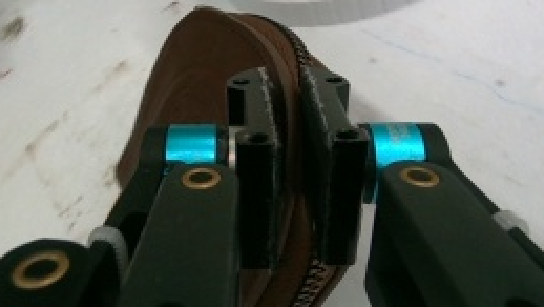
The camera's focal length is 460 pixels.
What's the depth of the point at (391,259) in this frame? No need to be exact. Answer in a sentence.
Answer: Measured from the camera, the point at (391,259) is 3 in away.
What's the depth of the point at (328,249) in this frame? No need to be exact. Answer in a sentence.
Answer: Measured from the camera, the point at (328,249) is 4 in away.
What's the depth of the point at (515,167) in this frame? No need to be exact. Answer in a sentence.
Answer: Measured from the camera, the point at (515,167) is 6 in away.
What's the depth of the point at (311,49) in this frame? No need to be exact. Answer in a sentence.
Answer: Measured from the camera, the point at (311,49) is 8 in away.
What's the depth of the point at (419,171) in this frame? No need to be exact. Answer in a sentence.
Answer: Measured from the camera, the point at (419,171) is 3 in away.
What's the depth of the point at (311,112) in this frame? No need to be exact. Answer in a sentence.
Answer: Measured from the camera, the point at (311,112) is 4 in away.
